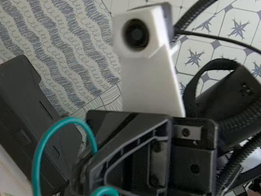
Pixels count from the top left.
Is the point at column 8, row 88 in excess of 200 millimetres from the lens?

Yes.

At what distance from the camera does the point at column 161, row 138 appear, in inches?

7.3 inches.

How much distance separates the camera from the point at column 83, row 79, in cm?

68.4 centimetres.

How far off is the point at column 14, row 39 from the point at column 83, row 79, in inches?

8.0 inches.

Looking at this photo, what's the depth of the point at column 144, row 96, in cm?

20.8 centimetres.

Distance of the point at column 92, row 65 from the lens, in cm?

67.3 centimetres.

